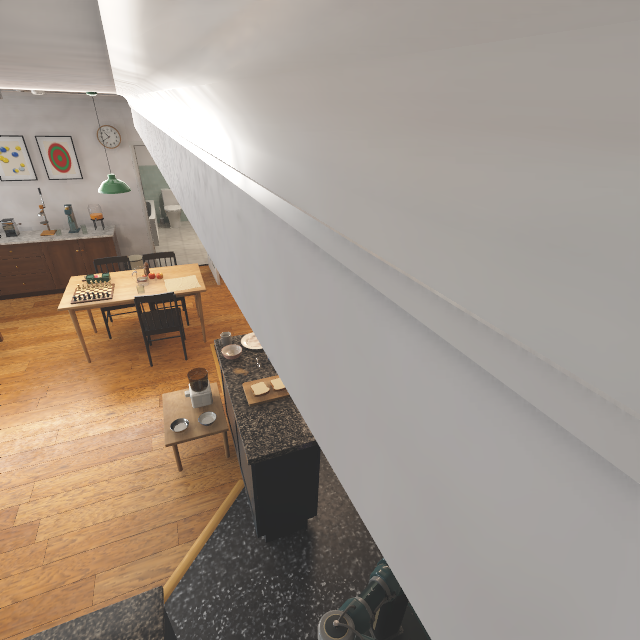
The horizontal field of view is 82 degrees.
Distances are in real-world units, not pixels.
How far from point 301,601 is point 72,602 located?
4.443ft

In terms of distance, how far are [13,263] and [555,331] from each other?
21.760 feet

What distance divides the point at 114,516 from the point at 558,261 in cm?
328.2

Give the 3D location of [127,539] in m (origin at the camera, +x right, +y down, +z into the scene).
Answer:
(-1.308, 1.491, 2.478)

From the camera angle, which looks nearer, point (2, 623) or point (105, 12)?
point (105, 12)

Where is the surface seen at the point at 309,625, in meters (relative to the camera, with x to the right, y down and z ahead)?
(-0.061, 1.762, 2.103)

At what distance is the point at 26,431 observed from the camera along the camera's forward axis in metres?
3.24

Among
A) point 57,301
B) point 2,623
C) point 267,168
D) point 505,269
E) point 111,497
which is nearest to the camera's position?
point 505,269

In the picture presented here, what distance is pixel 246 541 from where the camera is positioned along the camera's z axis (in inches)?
98.16

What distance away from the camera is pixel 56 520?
2.57 m

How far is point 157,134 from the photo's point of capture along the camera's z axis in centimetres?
106.0

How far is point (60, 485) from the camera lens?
280.3cm

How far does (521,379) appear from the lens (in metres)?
0.09

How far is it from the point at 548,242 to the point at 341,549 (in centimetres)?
287.0

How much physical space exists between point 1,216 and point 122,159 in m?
1.84

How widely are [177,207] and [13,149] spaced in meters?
3.60

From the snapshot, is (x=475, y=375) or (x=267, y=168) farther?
(x=267, y=168)

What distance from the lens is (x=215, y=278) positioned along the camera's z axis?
19.899 feet

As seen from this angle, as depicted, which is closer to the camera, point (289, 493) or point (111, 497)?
point (289, 493)

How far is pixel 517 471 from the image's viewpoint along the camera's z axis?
10.6cm

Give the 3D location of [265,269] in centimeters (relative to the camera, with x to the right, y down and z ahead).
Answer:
(-4.6, -4.2, 30.5)

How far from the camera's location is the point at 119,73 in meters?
0.38

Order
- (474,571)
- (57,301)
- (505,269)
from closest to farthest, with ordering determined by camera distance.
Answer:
(505,269), (474,571), (57,301)
